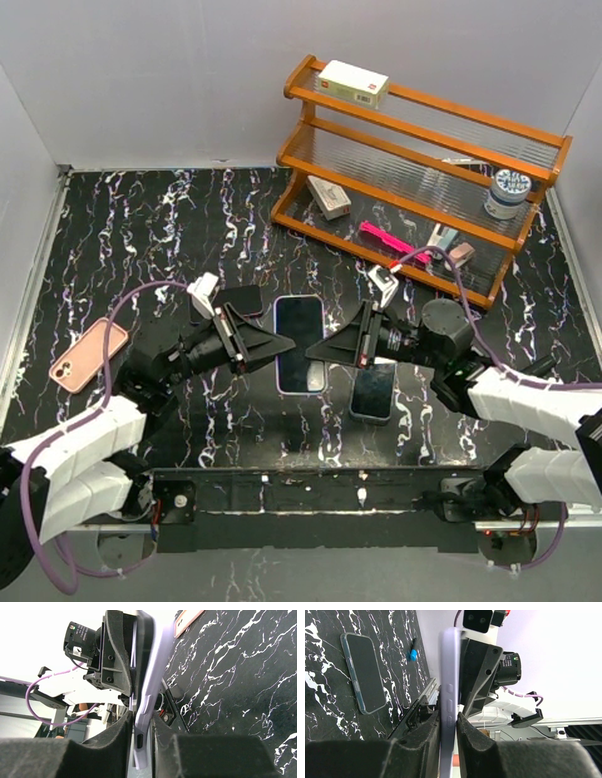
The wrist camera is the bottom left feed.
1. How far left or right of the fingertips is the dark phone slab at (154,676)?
Close to 0.5 inches to the right.
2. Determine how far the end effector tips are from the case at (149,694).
That's about 1.3 inches.
